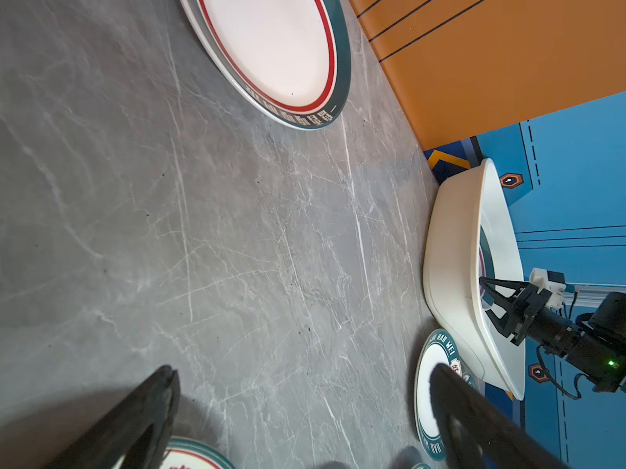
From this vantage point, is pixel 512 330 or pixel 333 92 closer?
pixel 333 92

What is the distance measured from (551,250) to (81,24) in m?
0.925

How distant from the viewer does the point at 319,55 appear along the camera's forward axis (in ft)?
0.952

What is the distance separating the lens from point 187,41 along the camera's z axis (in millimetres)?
189

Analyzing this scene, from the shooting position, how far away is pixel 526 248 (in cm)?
71.1

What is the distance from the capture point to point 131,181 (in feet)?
0.518

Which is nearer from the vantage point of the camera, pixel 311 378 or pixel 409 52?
pixel 311 378

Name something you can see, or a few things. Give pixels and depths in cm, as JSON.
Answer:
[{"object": "countertop", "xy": [222, 243], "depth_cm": 20.0}]

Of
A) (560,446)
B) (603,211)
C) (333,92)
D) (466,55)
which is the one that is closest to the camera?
(333,92)

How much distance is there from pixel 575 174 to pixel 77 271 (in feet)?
2.392

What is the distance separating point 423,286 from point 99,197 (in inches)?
18.03

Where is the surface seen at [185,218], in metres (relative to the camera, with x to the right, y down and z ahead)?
(-0.089, -0.010, 0.180)

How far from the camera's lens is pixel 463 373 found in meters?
0.566

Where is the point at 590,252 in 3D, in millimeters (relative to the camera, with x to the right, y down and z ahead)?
(657, 39, 647)

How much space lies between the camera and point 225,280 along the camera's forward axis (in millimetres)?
200

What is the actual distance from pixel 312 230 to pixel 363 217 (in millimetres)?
100

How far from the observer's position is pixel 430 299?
17.79 inches

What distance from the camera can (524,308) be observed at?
468mm
